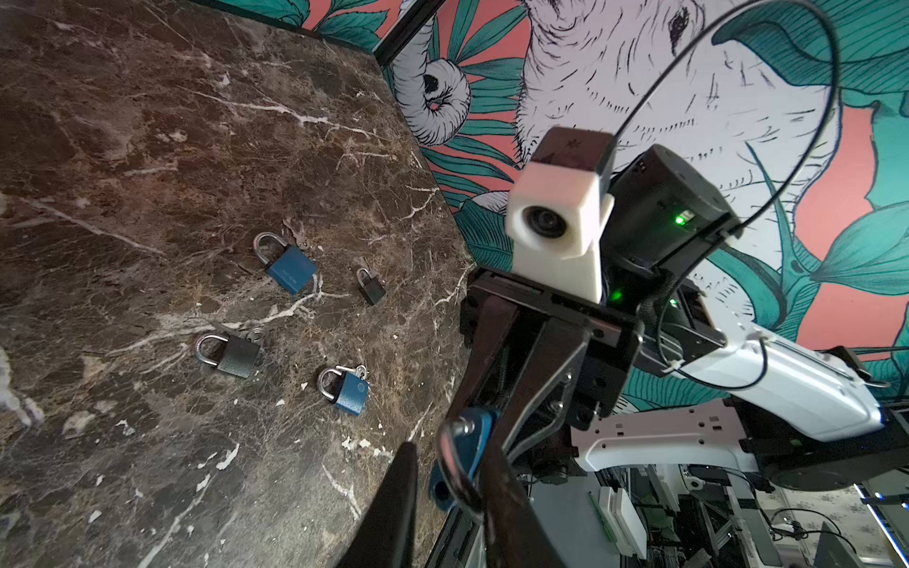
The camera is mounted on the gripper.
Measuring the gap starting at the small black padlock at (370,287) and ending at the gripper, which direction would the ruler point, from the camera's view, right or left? Right
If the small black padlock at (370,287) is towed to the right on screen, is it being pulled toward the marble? No
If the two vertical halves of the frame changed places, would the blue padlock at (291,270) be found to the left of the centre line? No
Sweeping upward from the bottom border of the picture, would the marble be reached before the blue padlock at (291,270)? No
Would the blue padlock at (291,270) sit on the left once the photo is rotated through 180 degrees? No
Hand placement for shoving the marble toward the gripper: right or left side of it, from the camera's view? Left
